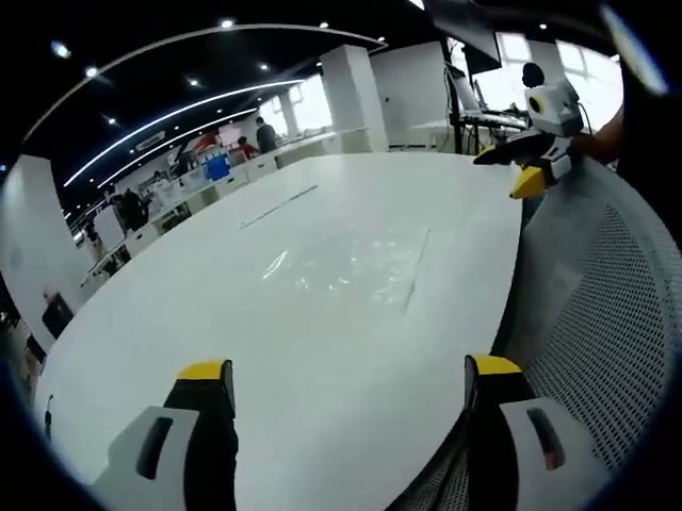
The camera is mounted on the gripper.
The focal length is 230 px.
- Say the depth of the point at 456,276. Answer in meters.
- ~0.258 meters
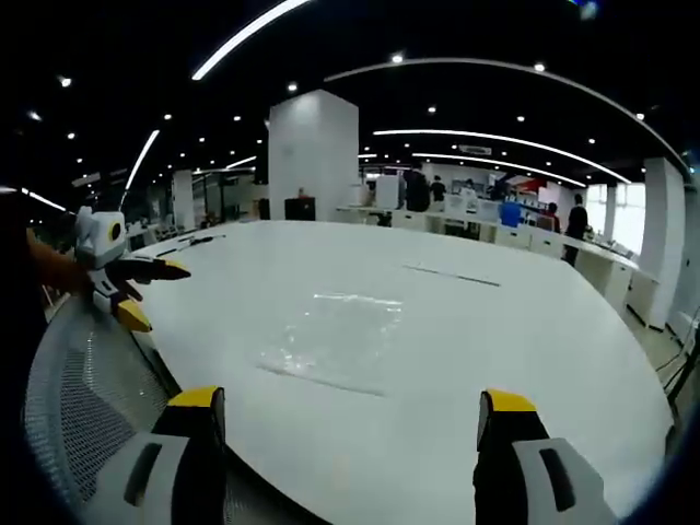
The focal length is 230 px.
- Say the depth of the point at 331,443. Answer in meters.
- ~0.171 meters
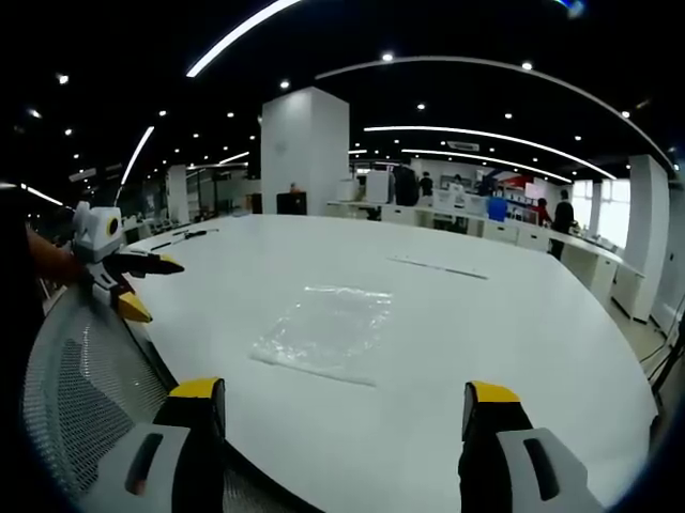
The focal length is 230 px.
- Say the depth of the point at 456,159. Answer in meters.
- ~4.577 meters
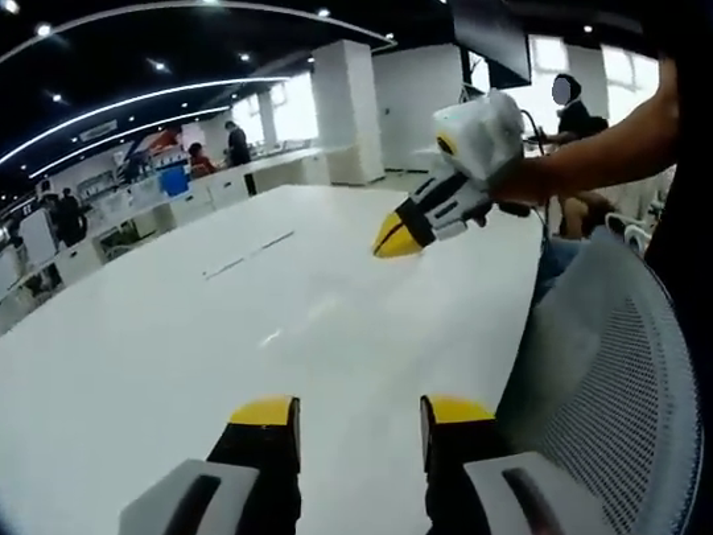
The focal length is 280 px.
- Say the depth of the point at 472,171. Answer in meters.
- ~0.220 meters
